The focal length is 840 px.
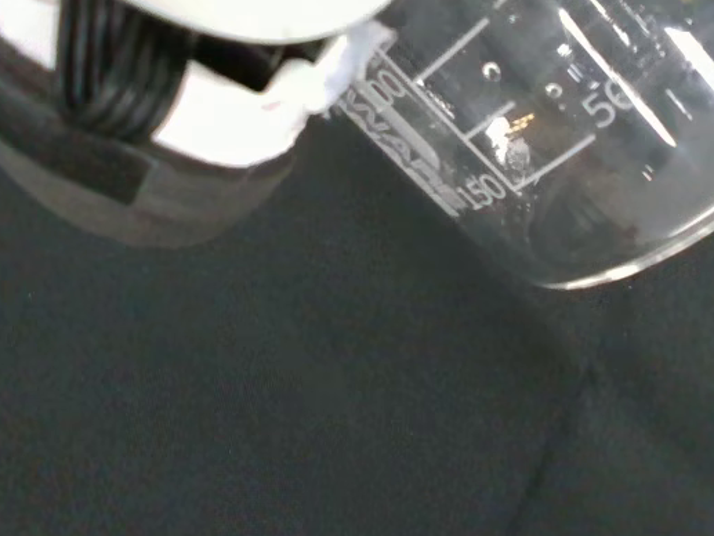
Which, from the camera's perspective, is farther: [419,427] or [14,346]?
[419,427]

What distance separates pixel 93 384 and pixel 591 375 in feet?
0.582

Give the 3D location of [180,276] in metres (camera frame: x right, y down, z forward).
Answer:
(-0.049, 0.002, 0.239)

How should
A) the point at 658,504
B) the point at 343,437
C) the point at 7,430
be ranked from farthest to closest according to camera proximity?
1. the point at 658,504
2. the point at 343,437
3. the point at 7,430

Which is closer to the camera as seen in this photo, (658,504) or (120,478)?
(120,478)

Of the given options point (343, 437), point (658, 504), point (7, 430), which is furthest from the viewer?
point (658, 504)

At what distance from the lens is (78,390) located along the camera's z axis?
22.0 cm

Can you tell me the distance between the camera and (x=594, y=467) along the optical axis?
0.989ft

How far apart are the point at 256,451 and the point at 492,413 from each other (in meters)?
0.086

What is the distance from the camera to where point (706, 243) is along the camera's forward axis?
0.356m

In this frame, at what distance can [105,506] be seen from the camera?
0.218 meters

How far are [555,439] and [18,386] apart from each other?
0.176m

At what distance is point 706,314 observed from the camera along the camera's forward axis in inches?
13.67

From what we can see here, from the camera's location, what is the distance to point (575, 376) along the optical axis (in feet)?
1.001

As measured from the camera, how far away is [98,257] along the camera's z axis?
0.229 m

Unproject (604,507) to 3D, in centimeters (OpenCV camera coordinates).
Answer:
(8.8, 8.6, 30.0)

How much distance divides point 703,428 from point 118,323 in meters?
0.232

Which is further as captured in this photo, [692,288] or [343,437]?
[692,288]

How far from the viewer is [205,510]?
0.230 m

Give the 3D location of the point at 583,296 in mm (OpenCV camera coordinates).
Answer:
(85, 11, 315)

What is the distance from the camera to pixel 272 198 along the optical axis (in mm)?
257

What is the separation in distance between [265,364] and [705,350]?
19.4cm

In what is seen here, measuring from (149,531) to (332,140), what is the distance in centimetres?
12.8
